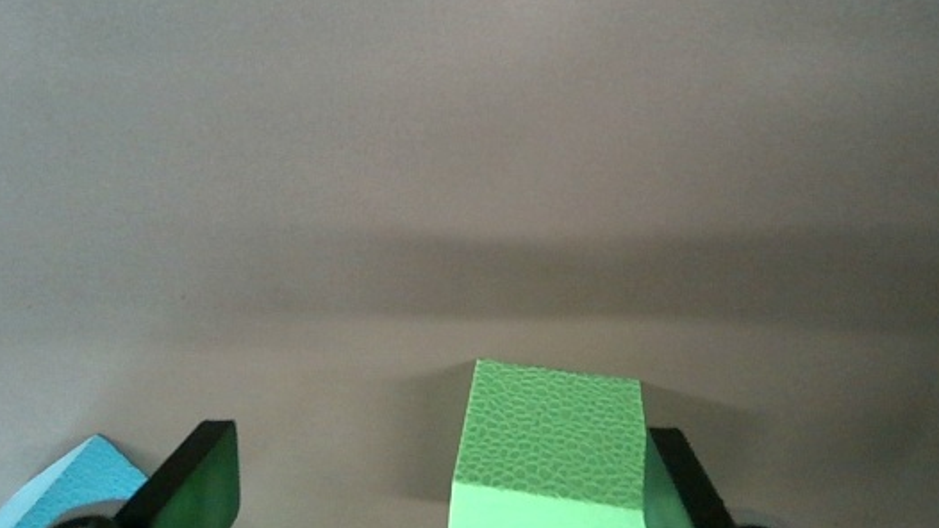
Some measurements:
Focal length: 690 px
Quick one: is the green block at <545, 512> leftward of the tool tip? True or false?

False

Please estimate how far the green block at <545, 512> lies ahead of the gripper tips along its pointing axis. I need it in centimeters. Leave out the unit.

3.8

